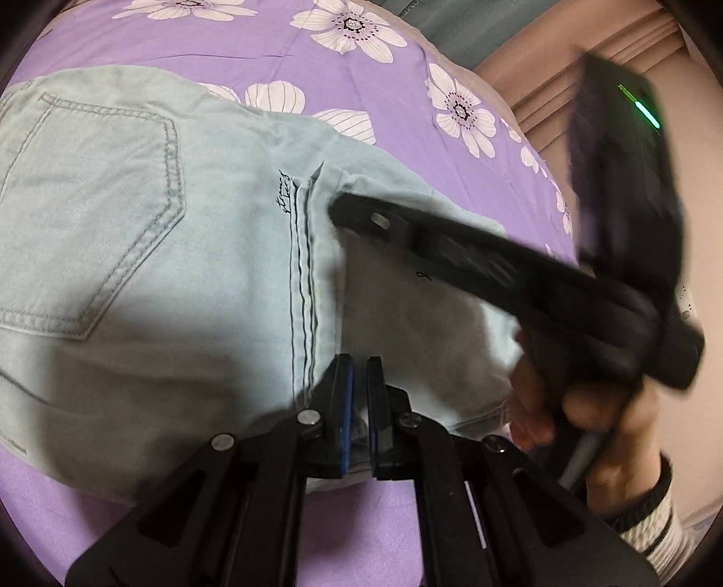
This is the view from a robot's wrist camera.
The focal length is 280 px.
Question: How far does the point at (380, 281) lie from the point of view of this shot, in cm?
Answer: 14.5 cm

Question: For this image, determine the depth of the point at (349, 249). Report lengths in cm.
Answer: 14.5 cm

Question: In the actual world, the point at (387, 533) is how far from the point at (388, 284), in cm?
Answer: 12.9 cm

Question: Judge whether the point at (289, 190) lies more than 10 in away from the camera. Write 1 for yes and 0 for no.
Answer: 0

